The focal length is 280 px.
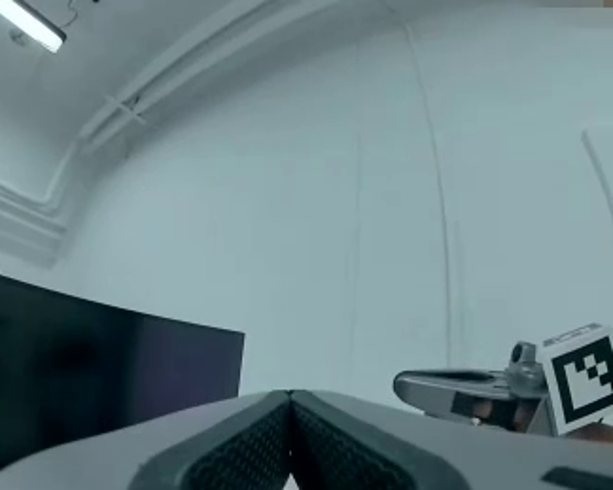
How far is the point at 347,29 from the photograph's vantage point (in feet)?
4.907

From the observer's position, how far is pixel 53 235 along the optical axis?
2477 millimetres

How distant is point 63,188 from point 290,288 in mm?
2742

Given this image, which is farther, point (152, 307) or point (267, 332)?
point (152, 307)

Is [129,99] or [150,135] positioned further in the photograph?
[150,135]

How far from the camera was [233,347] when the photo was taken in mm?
554

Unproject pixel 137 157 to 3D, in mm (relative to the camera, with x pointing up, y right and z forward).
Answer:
(825, -1572, 2365)

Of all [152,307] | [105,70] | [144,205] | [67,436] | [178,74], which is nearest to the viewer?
[67,436]

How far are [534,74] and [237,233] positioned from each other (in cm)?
140.4

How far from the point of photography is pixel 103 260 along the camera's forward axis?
1992 millimetres

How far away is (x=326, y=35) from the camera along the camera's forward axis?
1577 mm

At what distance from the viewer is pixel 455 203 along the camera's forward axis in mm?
845

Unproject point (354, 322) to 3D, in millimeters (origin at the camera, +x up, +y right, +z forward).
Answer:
(-244, 153, 875)

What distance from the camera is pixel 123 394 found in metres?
0.339

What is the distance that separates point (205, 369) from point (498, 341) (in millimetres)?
711

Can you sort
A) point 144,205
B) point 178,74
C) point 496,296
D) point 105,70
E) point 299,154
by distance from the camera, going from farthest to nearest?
point 105,70
point 144,205
point 178,74
point 299,154
point 496,296

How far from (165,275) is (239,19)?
1563 mm

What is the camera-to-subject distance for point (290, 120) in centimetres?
141.0

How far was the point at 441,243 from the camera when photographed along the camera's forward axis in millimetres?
824

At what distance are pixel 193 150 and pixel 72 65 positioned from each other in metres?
1.778

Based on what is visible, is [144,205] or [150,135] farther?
[150,135]

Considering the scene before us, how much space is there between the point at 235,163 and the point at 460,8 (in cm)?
145.8

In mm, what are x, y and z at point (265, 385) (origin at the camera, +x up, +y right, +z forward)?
(-504, -143, 954)
